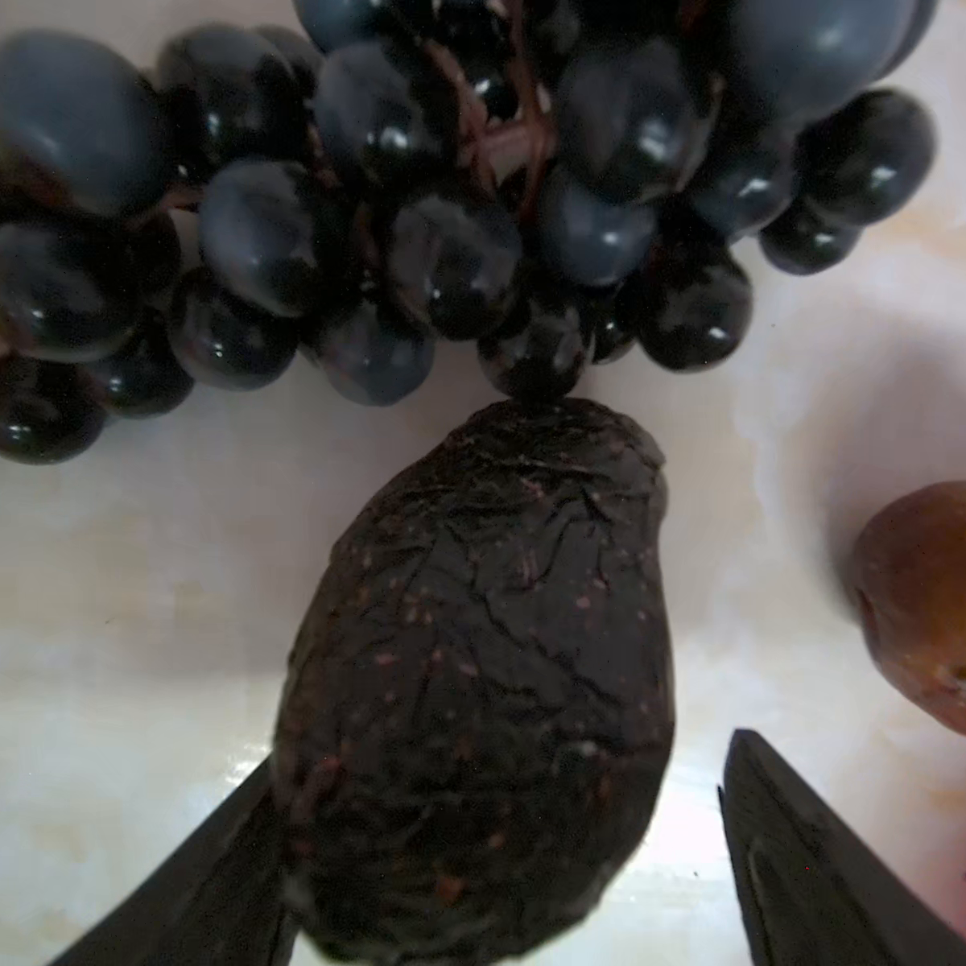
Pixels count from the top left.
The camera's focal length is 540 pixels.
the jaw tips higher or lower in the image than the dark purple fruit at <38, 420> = Lower.
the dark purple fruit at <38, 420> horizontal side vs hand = Left.
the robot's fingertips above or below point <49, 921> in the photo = Above.
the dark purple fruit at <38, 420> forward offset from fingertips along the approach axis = 0.019 meters.
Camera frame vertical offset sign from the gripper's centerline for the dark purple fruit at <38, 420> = Up.
